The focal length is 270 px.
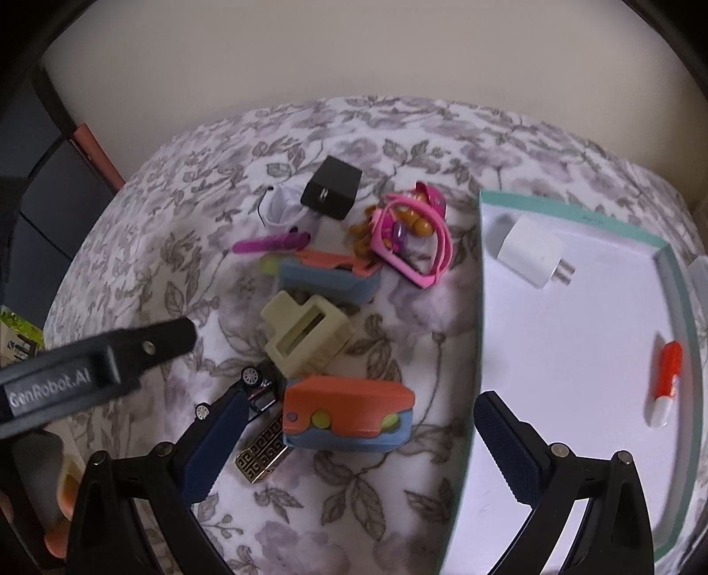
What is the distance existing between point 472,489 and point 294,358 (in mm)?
133

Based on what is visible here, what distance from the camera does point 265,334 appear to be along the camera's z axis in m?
0.197

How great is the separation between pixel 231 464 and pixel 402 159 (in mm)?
321

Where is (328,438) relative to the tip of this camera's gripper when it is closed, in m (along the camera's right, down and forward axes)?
(-0.017, 0.029, 0.001)

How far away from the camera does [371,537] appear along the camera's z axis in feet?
0.407

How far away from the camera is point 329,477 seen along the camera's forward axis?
0.146 meters

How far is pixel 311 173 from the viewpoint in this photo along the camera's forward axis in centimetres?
27.3

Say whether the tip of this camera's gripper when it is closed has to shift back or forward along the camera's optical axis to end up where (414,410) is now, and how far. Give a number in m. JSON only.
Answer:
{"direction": "forward", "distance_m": 0.026}

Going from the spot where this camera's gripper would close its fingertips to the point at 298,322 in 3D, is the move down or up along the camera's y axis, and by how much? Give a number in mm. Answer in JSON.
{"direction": "up", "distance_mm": 29}

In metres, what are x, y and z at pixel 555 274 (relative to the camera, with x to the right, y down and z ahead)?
(0.140, -0.027, 0.157)

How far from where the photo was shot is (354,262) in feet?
0.601

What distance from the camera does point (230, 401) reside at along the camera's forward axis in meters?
0.091

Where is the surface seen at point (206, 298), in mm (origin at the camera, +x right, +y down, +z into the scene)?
(-141, -12, 224)

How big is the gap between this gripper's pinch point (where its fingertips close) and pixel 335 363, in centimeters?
5.1

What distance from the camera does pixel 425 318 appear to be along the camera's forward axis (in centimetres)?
18.0

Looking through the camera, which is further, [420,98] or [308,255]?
[420,98]

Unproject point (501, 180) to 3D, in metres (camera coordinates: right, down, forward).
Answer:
(0.142, -0.130, 0.222)

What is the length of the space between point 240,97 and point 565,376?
724 mm

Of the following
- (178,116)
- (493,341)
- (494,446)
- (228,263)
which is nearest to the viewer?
(494,446)

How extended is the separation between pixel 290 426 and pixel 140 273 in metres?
0.311

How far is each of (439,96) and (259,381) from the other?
457 mm

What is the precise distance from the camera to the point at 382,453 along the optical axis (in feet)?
0.484

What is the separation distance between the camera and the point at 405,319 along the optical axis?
7.16 inches

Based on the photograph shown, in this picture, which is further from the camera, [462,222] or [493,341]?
[462,222]

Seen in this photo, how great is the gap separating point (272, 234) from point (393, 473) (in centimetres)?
22.0

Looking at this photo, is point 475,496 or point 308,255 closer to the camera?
point 475,496

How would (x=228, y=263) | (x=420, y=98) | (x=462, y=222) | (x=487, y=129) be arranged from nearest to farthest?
(x=462, y=222)
(x=228, y=263)
(x=487, y=129)
(x=420, y=98)
